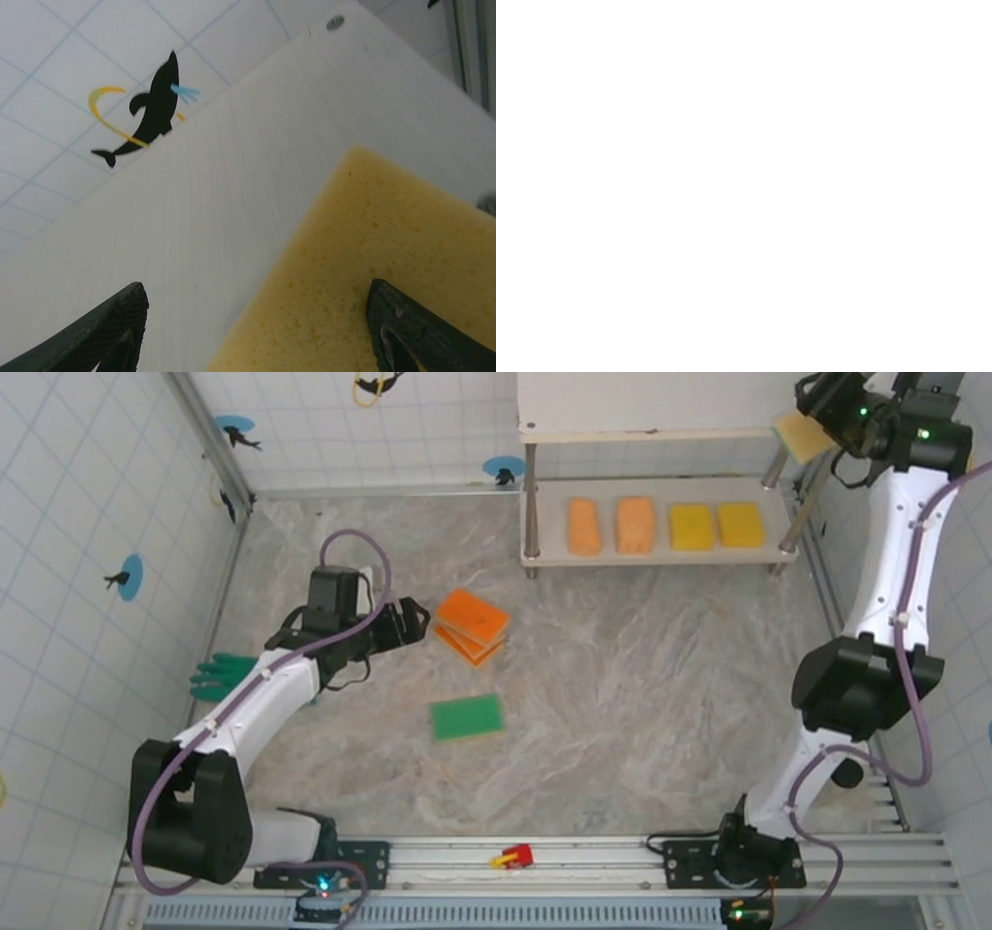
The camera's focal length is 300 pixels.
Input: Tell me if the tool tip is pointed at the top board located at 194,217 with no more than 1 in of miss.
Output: no
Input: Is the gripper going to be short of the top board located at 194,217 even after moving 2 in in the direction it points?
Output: yes
